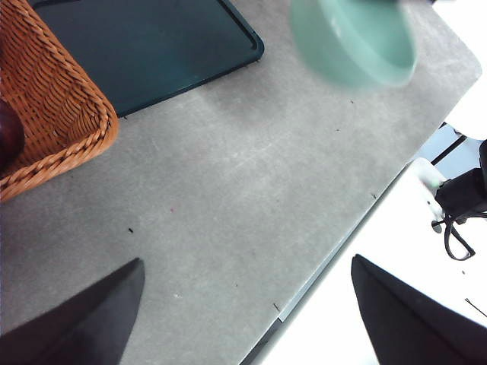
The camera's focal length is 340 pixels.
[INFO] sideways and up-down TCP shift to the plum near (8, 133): Left 174mm; up 17mm
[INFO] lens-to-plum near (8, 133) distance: 250mm
